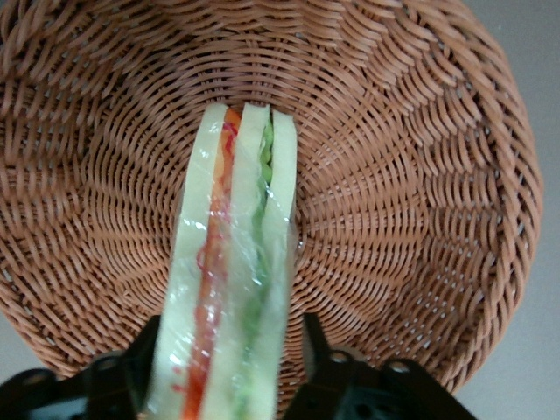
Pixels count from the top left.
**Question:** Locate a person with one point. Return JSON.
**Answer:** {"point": null}

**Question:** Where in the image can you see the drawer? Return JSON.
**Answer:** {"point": null}

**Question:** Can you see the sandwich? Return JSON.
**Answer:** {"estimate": true}

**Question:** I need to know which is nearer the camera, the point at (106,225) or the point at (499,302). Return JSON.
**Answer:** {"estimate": "point at (499,302)"}

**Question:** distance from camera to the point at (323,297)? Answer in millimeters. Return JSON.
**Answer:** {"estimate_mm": 223}

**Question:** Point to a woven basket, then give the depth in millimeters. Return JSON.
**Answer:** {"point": [411, 192], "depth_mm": 197}

